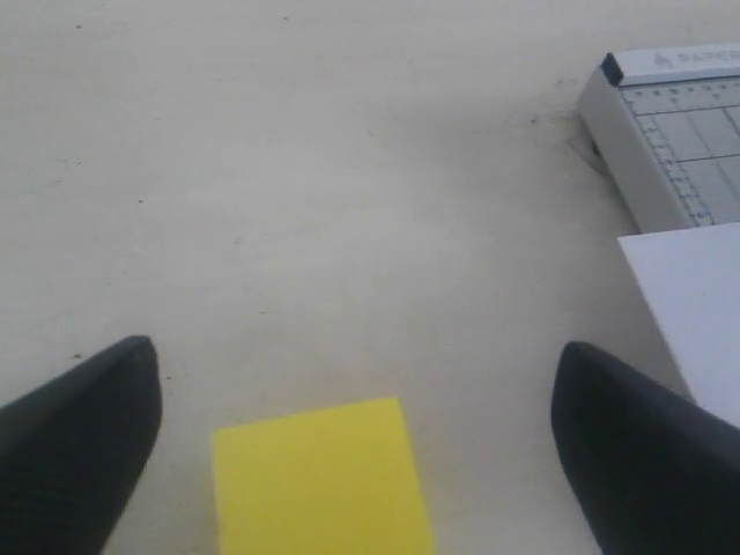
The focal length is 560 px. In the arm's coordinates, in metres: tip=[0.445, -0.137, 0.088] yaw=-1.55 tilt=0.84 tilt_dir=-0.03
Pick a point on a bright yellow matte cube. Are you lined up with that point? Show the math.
Bright yellow matte cube: at (322, 482)
Spot straight below the gripper: (340, 435)
Offset right in the picture ≈ -0.005 m
Offset up in the picture ≈ -0.014 m
Picture right, in the arm's axes = (cos(yaw), sin(yaw)) = (cos(-1.55), sin(-1.55)) = (0.021, -1.000)
Picture up, in the arm's axes = (-sin(yaw), cos(yaw)) = (1.000, 0.021)
Move = offset right · picture right + offset up · picture up = -0.005 · (0.021, -1.000) + (-0.014) · (1.000, 0.021) = (-0.014, 0.005) m
New position = tip + move = (0.445, -0.137) + (-0.014, 0.005) = (0.431, -0.132) m
Distance to move = √((-0.014)² + 0.005²) = 0.015 m
Lined up (within 0.02 m)? 0.015 < 0.02, so yes
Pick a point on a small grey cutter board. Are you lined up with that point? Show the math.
Small grey cutter board: at (659, 109)
Spot straight below the gripper: (340, 435)
Offset right in the picture ≈ 0.161 m
Offset up in the picture ≈ 0.173 m
Picture right, in the arm's axes = (cos(yaw), sin(yaw)) = (cos(-1.55), sin(-1.55)) = (0.021, -1.000)
Picture up, in the arm's axes = (-sin(yaw), cos(yaw)) = (1.000, 0.021)
Move = offset right · picture right + offset up · picture up = 0.161 · (0.021, -1.000) + 0.173 · (1.000, 0.021) = (0.176, -0.157) m
New position = tip + move = (0.445, -0.137) + (0.176, -0.157) = (0.621, -0.294) m
Distance to move = √(0.176² + (-0.157)²) = 0.236 m
Lined up (within 0.02 m)? 0.236 ≥ 0.02, so no
